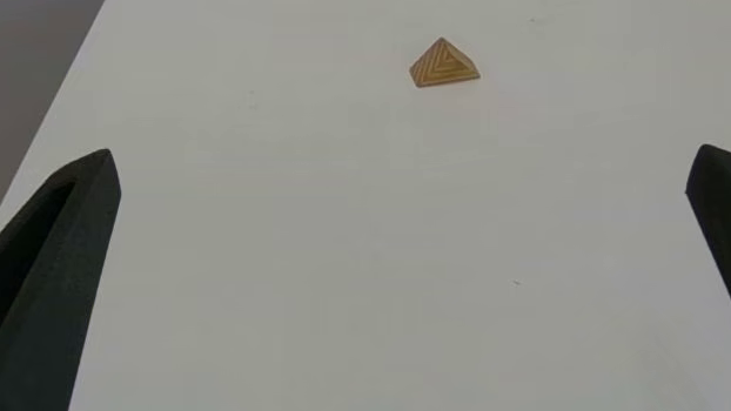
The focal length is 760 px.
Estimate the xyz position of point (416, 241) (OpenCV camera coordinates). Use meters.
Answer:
(0.029, 0.021, 0.438)

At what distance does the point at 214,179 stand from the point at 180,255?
6.7 centimetres

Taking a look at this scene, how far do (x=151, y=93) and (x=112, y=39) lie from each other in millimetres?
94

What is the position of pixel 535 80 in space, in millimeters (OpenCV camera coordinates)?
(122, -91, 550)

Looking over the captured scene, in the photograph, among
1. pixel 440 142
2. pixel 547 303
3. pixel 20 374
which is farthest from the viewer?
pixel 440 142

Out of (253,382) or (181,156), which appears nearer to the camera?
(253,382)

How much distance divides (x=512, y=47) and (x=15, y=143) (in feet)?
2.046

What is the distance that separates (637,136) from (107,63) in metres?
0.398

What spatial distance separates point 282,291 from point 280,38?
265 mm

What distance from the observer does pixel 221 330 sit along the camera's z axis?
1.302 ft

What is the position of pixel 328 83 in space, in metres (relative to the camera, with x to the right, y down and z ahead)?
(-0.028, -0.089, 0.557)

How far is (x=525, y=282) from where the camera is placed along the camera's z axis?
41.3cm

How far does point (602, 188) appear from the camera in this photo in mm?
463

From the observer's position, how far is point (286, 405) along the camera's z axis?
36.3 cm

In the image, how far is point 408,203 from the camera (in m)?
0.462

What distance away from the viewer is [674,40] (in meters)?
0.579

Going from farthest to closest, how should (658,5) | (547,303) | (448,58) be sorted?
(658,5)
(448,58)
(547,303)

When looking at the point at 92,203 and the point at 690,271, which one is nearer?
the point at 92,203

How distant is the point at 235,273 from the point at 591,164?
231 mm

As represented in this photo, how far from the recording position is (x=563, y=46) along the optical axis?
580 millimetres

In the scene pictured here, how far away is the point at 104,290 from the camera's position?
0.417 metres

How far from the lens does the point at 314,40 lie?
602 millimetres
